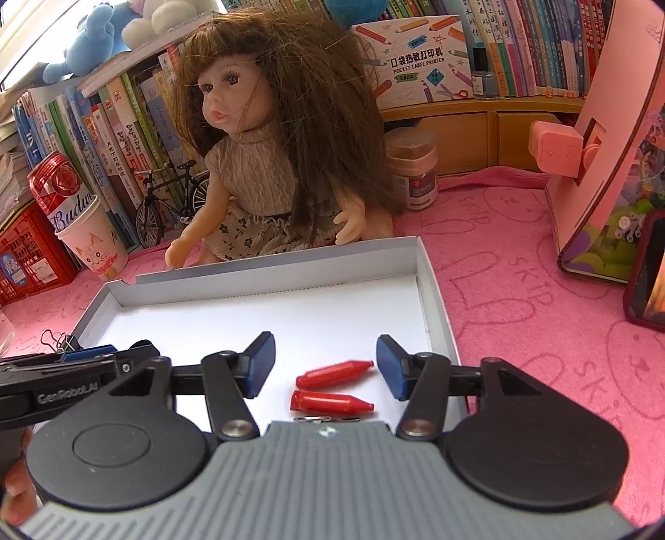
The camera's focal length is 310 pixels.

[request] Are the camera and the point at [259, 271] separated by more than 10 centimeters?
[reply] yes
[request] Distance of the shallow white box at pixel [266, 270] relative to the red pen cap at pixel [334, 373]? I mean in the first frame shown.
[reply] approx. 9.7 centimeters
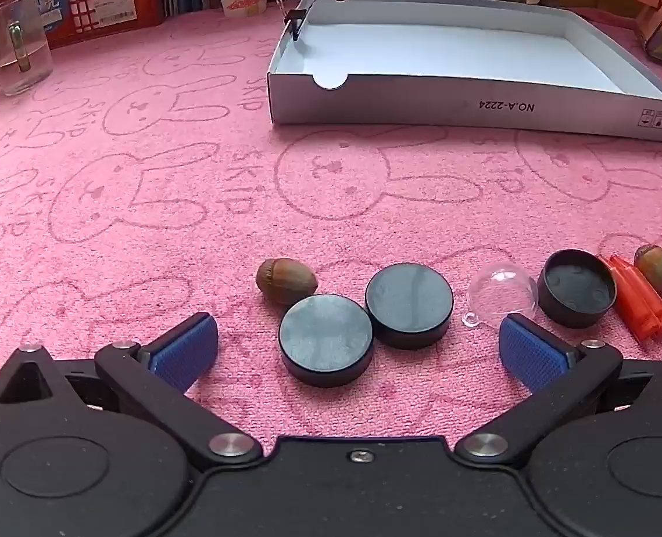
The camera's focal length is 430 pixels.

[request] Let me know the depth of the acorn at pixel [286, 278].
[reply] approx. 16.3 centimeters
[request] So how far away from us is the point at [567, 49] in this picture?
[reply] approx. 36.4 centimeters
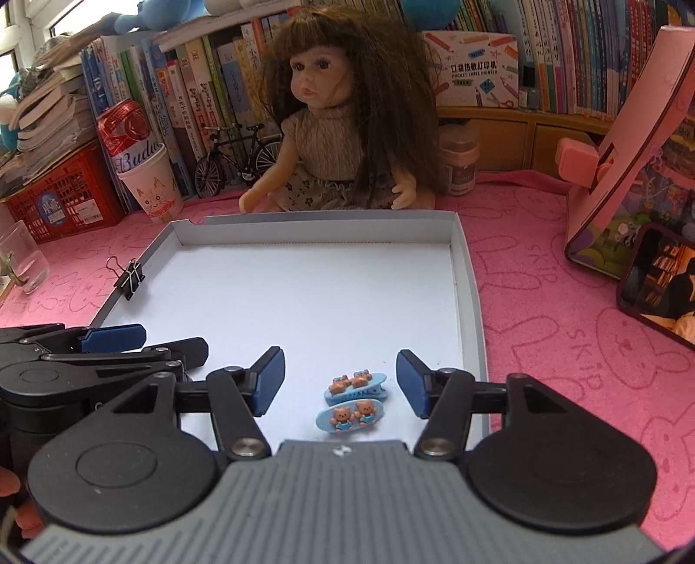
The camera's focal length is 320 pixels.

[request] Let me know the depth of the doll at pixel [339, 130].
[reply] approx. 29.5 centimeters
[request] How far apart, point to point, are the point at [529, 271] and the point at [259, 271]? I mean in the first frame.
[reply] approx. 20.6 centimeters
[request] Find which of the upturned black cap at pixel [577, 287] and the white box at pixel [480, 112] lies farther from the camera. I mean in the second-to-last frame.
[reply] the white box
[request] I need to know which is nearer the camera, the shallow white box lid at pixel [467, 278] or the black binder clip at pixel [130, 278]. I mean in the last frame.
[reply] the shallow white box lid
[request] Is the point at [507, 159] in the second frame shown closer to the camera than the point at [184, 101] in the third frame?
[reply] yes
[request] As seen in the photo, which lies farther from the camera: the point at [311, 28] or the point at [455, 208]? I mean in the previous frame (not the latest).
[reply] the point at [311, 28]
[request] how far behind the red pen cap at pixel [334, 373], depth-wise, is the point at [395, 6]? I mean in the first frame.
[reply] approx. 7.6 centimeters
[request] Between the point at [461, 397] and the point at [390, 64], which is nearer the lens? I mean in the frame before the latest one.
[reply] the point at [461, 397]
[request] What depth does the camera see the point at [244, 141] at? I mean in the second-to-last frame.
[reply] approx. 25.5 centimeters
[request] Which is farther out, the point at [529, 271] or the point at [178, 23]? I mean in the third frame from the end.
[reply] the point at [178, 23]
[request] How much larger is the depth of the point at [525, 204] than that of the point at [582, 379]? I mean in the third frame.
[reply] approx. 15.5 centimeters
